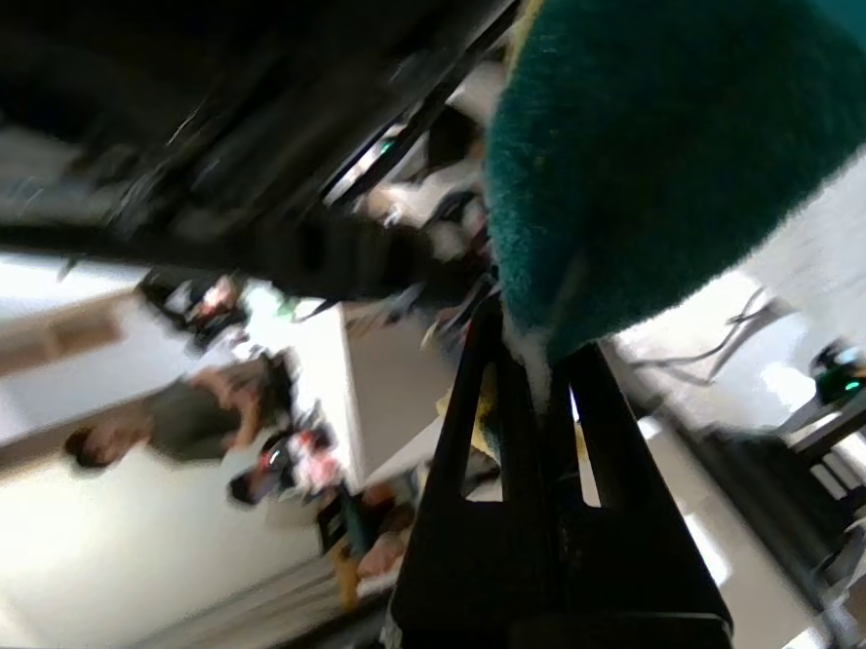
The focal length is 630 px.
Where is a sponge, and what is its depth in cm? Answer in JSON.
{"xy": [696, 97], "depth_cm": 8.9}
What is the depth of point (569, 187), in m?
0.092
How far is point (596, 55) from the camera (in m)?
0.087
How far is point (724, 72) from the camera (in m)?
0.089
